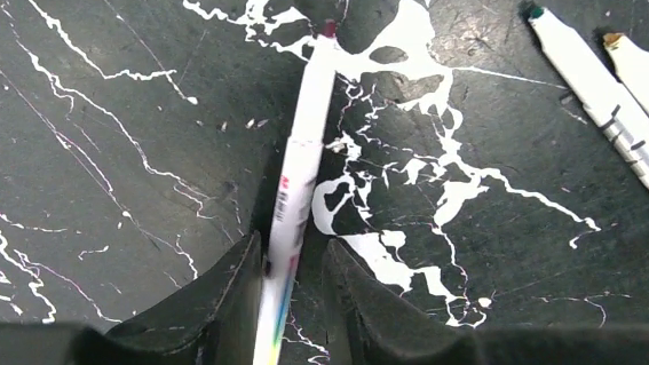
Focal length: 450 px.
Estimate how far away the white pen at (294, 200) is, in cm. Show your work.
Actual span ~ 1.0 cm
Endpoints: (276, 197), (310, 204)
Apparent span = sqrt((310 - 276)**2 + (204 - 197)**2) = 35 px
Distance from the camera = focal length * actual span / apparent span = 450 * 1.0 / 35 = 12.9 cm
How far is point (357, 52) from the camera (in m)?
0.120
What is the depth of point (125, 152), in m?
0.138
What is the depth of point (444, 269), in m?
0.152
